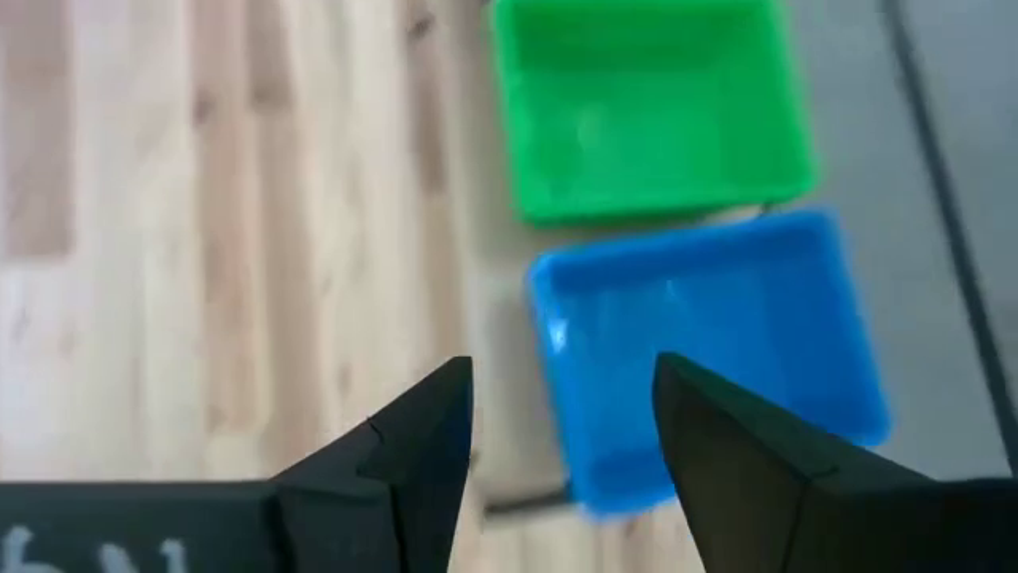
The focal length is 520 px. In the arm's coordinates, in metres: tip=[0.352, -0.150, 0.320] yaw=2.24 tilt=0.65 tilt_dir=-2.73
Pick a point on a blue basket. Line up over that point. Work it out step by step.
Blue basket: pixel (641, 301)
Going straight down, the gripper lands at: (451, 416)
Error right in the picture ≈ 0.158 m
Error up in the picture ≈ 0.097 m
Picture right, in the arm's axes = (cos(yaw), sin(yaw)) = (cos(2.24), sin(2.24)) = (-0.620, 0.784)
Picture up, in the arm's axes = (-sin(yaw), cos(yaw)) = (-0.784, -0.620)
Move = error right * picture right + error up * picture up = 0.158 * (-0.620, 0.784) + 0.097 * (-0.784, -0.620) = (-0.174, 0.064) m
Target = tip + move = (0.352, -0.150) + (-0.174, 0.064) = (0.178, -0.086) m
Length of the move = sqrt((-0.174)^2 + 0.064^2) = 0.185 m
Lined up already (within 0.02 m)? 0.185 >= 0.02, so no
